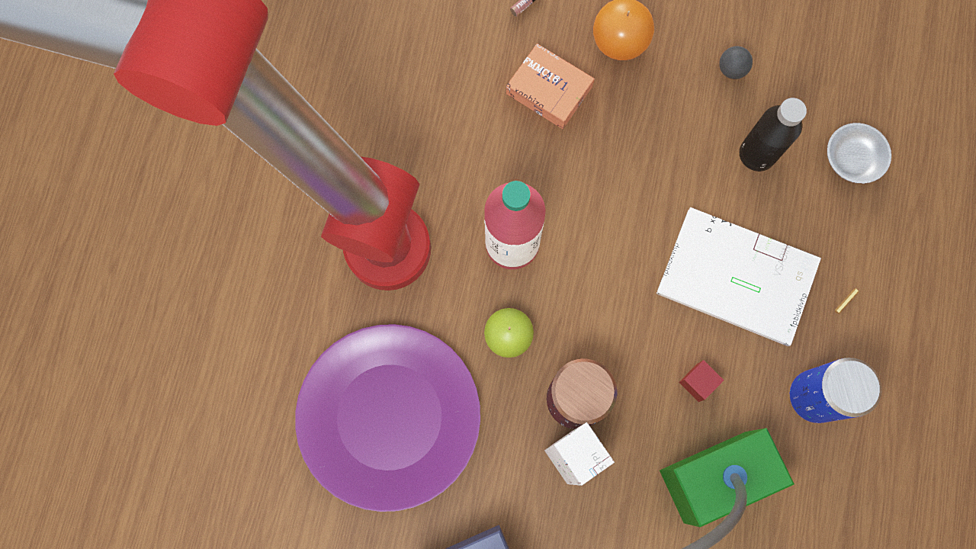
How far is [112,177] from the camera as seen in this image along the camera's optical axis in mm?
1187

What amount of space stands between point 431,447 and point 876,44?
80.2 centimetres

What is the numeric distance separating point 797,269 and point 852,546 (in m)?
0.341

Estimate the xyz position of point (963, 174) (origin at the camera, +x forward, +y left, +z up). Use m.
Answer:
(1.180, -0.623, 0.131)

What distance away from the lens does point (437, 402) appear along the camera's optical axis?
3.658ft

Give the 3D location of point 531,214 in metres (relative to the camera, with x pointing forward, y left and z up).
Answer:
(0.996, -0.048, 0.066)

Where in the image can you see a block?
(701,381)

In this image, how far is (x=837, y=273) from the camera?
115.2cm

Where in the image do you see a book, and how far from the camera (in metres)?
(739, 277), 1.140 metres

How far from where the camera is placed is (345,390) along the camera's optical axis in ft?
3.672

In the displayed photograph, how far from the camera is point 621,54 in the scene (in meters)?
1.174

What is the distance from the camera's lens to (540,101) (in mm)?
1177

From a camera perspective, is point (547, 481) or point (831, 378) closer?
point (831, 378)

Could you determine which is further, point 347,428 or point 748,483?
point 347,428

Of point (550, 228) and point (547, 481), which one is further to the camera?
point (550, 228)

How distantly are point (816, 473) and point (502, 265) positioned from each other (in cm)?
46.1

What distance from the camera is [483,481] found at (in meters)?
1.098

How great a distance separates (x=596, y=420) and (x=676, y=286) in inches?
9.08

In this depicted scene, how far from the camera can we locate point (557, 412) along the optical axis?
103.1 centimetres
